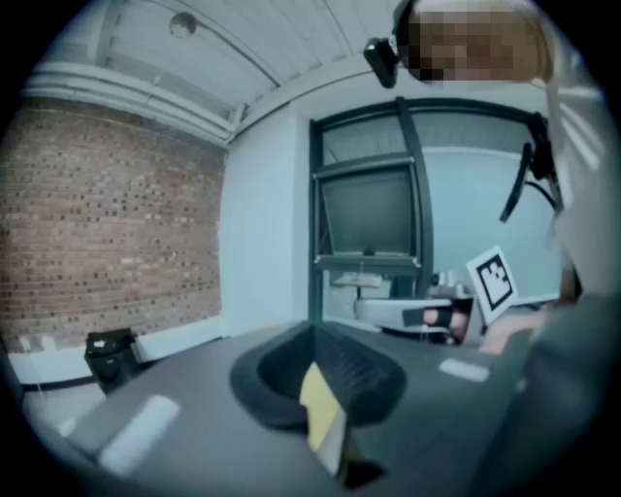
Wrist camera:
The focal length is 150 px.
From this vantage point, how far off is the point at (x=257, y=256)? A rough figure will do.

Approx. 1.28m.

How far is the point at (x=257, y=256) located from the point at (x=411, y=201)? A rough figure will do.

Approx. 1.39m.

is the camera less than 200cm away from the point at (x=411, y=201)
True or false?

True.

